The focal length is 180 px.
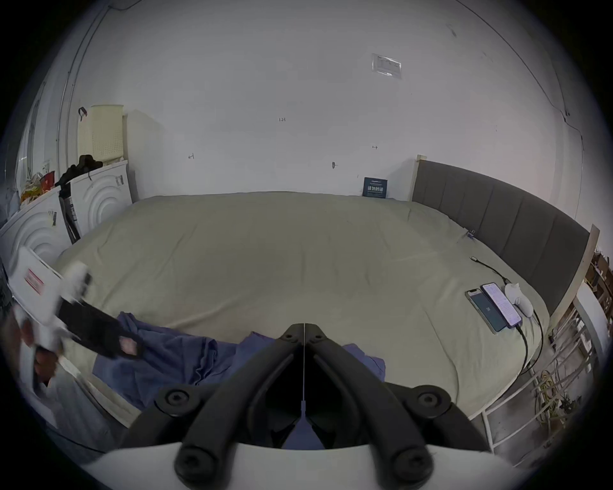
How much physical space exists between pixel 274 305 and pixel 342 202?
752mm

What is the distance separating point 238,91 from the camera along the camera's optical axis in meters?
0.817

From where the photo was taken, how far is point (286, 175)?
1.113 m

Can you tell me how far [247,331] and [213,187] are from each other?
1153 millimetres

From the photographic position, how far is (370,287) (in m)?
0.366

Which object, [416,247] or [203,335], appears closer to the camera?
[203,335]

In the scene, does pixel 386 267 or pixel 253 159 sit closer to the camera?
pixel 386 267

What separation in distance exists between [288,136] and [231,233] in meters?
0.795

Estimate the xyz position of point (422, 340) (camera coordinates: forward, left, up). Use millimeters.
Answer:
(248, -204, -167)

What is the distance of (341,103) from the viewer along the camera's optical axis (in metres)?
0.895

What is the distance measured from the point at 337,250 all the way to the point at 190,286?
37.3cm

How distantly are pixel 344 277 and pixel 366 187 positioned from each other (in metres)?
0.964

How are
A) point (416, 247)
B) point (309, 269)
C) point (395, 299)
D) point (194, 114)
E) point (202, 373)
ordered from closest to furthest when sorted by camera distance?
point (202, 373), point (395, 299), point (309, 269), point (416, 247), point (194, 114)

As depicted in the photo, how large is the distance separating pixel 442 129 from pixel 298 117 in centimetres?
108.2

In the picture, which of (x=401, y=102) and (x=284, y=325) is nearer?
(x=284, y=325)

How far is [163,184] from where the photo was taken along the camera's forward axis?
41.99 inches

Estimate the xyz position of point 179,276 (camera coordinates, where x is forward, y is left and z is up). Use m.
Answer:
(0.346, 0.290, -0.072)

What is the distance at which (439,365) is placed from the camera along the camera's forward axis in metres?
0.200

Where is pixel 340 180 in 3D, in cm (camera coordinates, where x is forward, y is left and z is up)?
(114.2, -22.5, 43.1)

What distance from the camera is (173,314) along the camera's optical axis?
258 millimetres

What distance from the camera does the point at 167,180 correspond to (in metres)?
1.052

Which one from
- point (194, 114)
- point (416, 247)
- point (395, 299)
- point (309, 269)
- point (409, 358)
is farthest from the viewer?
point (194, 114)

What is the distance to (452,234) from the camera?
58.2cm
